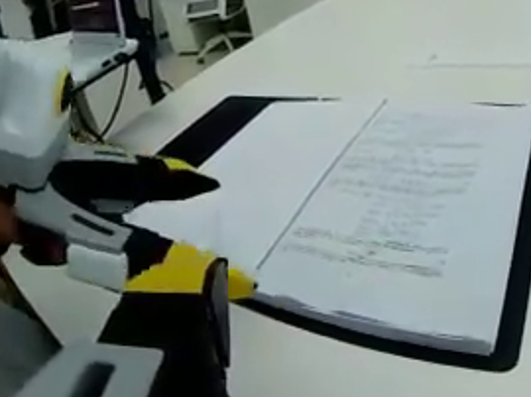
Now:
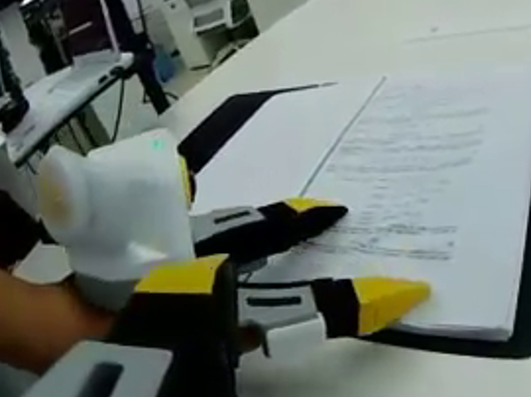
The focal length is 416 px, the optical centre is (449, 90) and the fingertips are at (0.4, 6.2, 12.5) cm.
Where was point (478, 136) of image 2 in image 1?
[472, 168]
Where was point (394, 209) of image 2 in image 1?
[390, 226]
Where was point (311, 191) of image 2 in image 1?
[313, 202]
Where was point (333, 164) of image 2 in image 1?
[334, 177]
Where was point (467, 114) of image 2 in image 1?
[462, 147]
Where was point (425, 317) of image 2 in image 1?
[415, 327]
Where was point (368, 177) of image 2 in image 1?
[367, 193]
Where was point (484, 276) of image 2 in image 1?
[471, 295]
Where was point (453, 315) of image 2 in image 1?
[441, 327]
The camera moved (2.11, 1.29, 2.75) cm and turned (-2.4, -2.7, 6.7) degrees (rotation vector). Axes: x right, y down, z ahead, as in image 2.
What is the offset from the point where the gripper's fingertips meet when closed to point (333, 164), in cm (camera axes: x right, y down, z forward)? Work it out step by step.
In image 1: (334, 177)
Lens distortion: small
With the camera's turn undone = (334, 177) rotated by (2.4, 2.7, -6.7) degrees = (365, 170)
Parallax in x = 365 - 333 = 32 px
Pixels from centre = 365 - 449 = -84 px
Depth = (focal length * move right - pixels from centre * move ahead) / parallax = (416 * 2.11 - (-84) * 2.75) / 32 = (877.76 - (-231)) / 32 = 1108.76 / 32 = 34.6 cm
Right of the camera ~ -10.0 cm
Down from the camera ~ 6.4 cm
From the fingertips = (right, down, depth) - fingertips = (-10.0, 6.4, 34.6) - (0.4, 6.2, 12.5) = (-10.4, 0.2, 22.1) cm
Would closing now pinch that exact spot? no
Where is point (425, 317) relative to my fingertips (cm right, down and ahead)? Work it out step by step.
In image 1: (415, 327)
Lens distortion: too large to triangulate
Depth by eye ~ 20.2 cm
Right of the camera ~ -1.3 cm
Down from the camera ~ 12.4 cm
From the fingertips = (right, down, depth) - fingertips = (-1.3, 12.4, 20.2) - (0.4, 6.2, 12.5) = (-1.7, 6.2, 7.7) cm
Would closing now pinch that exact spot? no
